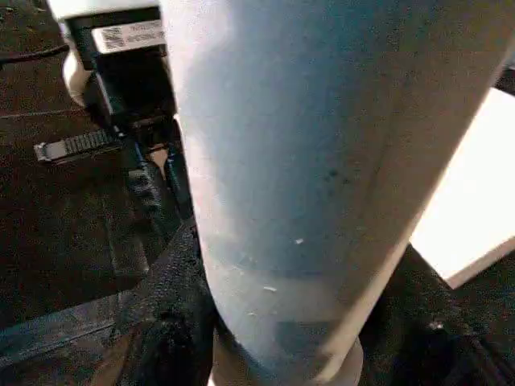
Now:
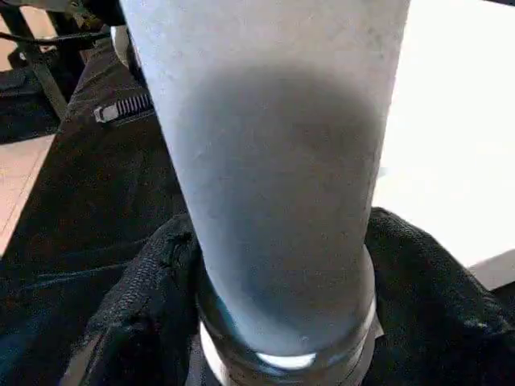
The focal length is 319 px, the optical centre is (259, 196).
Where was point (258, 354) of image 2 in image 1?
out of view
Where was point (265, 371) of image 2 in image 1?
out of view
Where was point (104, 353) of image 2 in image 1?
on the gripper
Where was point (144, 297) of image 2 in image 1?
on the gripper
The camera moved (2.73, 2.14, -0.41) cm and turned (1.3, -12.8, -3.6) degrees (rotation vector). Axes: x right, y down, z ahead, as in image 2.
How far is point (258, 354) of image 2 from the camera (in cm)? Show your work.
In image 1: out of view, so can't triangulate
Estimated depth ≈ 8.3 cm
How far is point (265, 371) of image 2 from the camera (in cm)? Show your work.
In image 1: out of view, so can't triangulate
Estimated depth ≈ 8.3 cm
